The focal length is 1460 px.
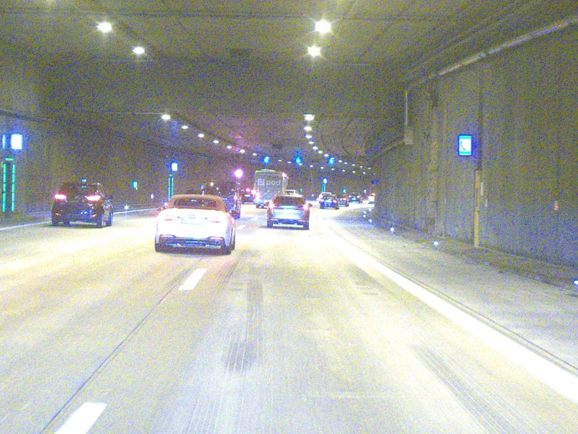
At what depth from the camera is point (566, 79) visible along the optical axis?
31.5 meters

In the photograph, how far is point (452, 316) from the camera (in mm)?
18465

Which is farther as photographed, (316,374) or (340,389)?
(316,374)

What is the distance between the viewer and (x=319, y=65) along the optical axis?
65357 millimetres

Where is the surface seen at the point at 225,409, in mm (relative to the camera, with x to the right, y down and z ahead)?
(-441, 1321, 10089)

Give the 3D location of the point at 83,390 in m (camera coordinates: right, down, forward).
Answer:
(-1.55, 1.30, 11.03)

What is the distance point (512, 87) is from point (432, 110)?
2230cm

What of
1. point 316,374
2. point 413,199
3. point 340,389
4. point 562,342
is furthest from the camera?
point 413,199

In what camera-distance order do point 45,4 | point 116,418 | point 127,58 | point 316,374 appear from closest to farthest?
point 116,418 < point 316,374 < point 45,4 < point 127,58

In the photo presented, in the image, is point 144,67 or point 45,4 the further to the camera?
point 144,67

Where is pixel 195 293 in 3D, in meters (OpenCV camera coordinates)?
(-1.36, 1.09, 21.14)

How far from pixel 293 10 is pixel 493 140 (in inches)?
269

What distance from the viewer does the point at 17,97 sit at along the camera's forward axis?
54.6 m

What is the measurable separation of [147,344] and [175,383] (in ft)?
8.94

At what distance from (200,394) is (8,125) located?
142 feet

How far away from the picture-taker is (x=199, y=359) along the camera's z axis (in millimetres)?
13051

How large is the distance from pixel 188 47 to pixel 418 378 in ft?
155

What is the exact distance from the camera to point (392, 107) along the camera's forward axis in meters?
65.3

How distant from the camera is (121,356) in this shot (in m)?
13.2

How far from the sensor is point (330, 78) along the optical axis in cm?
6536

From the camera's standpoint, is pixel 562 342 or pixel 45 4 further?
pixel 45 4

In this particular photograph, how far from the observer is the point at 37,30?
5005 cm

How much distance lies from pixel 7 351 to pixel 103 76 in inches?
2080
